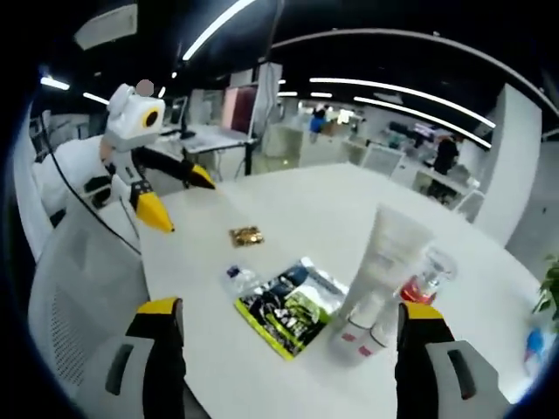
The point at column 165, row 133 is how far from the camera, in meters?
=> 1.011
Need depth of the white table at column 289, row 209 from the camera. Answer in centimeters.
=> 51.2
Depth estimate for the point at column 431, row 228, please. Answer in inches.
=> 20.8
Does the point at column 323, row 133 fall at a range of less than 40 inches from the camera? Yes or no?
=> No.
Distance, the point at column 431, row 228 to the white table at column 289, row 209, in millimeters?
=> 524
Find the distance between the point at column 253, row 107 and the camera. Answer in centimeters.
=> 61.2
